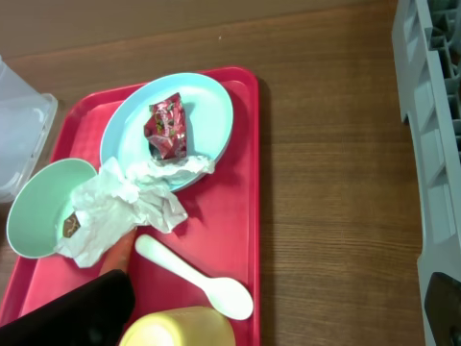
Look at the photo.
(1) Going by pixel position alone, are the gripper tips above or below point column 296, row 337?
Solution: above
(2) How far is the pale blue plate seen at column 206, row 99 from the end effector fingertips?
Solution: 36.1 centimetres
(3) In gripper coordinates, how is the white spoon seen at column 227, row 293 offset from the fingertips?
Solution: left 4.8 centimetres, down 15.8 centimetres, forward 15.1 centimetres
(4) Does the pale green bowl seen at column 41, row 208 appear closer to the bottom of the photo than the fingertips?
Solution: no
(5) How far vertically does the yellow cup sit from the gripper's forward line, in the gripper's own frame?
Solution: down 14.1 centimetres
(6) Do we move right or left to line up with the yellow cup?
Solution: left
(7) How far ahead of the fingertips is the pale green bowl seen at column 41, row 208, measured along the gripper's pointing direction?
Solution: 25.3 centimetres
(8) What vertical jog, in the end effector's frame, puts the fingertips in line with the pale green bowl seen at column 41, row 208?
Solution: down 12.6 centimetres
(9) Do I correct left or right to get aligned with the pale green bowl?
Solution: left
